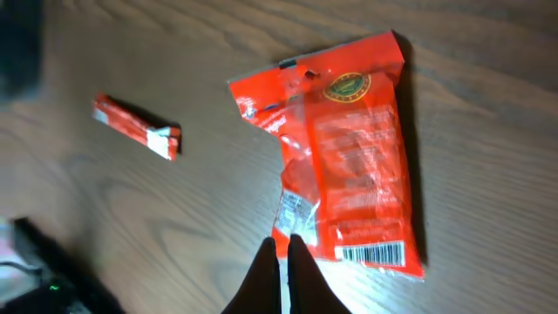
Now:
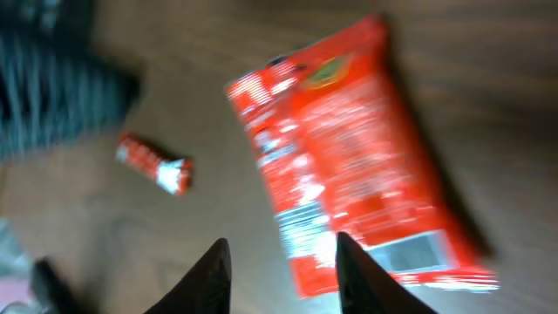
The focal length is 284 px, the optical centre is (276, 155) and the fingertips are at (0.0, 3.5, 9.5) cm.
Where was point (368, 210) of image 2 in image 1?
[355, 218]
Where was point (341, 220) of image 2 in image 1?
[331, 221]
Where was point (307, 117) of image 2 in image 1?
[319, 128]
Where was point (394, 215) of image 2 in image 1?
[373, 226]
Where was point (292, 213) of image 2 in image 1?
[293, 204]
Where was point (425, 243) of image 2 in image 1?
[389, 249]
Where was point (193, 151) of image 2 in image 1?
[179, 118]
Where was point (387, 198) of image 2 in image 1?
[373, 212]
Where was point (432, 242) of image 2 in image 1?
[393, 249]
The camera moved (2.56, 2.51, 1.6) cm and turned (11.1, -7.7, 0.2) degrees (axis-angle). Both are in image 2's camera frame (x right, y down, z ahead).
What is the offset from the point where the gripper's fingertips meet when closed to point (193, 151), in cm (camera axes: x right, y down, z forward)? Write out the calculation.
In image 1: (179, 118)
Lens distortion: small
With the camera's turn undone = (179, 118) rotated by (-11.1, 7.7, -0.2) degrees = (221, 174)
Parallax in x = 221 - 193 = 28 px
Pixels from centre = 221 - 276 = -55 px
Depth = (focal length * move right - pixels from centre * move ahead) / parallax = (284 * 2.56 - (-55) * 1.6) / 28 = (727.04 - (-88)) / 28 = 815.04 / 28 = 29.1 cm
Right of the camera = (x - centre x) * depth / focal length = (193 - 276) * 29.1 / 284 = -8.5 cm
Down from the camera = (y - centre y) * depth / focal length = (151 - 155) * 29.1 / 284 = -0.4 cm
From the fingertips = (right, down, depth) - fingertips = (-8.5, -0.4, 29.1) - (0.0, 3.5, 9.5) = (-8.5, -3.9, 19.6) cm
Between the fingers? no
